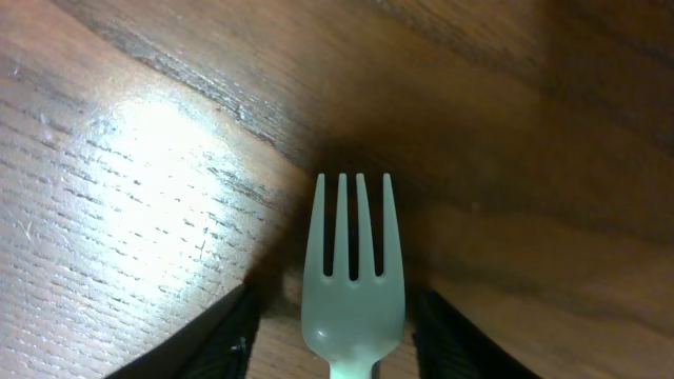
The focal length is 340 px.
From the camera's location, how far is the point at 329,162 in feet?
0.269

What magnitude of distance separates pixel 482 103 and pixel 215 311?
0.078m

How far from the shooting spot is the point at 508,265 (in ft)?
0.301

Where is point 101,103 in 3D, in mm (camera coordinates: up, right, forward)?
(20, -54, 78)

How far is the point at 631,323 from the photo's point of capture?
0.099 m

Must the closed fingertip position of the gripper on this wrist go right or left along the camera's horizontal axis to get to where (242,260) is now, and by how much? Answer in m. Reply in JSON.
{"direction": "left", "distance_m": 0.025}

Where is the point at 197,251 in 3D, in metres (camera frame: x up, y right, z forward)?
(-0.017, -0.037, 0.093)

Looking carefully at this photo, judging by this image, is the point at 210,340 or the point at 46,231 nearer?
the point at 210,340

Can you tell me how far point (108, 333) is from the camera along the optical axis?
0.106 m

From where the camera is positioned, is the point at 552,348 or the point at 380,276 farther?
the point at 552,348

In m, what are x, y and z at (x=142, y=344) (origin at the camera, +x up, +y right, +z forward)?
(-0.049, -0.060, 0.107)

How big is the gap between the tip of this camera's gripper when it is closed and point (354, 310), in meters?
0.014

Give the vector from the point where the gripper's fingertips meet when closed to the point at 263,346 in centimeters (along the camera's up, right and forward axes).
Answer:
(-1.5, -2.2, 1.1)

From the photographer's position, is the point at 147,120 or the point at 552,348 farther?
the point at 552,348

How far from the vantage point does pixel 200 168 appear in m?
0.084

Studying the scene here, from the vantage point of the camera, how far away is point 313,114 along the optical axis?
7.8 centimetres

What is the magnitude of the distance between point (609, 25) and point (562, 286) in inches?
2.60

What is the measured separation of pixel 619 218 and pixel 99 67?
0.130 metres

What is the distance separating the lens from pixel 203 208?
0.288ft

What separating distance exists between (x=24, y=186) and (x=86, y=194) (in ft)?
0.052

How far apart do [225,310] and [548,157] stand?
0.084 metres

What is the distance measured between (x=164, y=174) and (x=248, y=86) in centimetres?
3.1

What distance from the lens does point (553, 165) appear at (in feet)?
0.265

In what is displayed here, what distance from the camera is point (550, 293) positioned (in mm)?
95
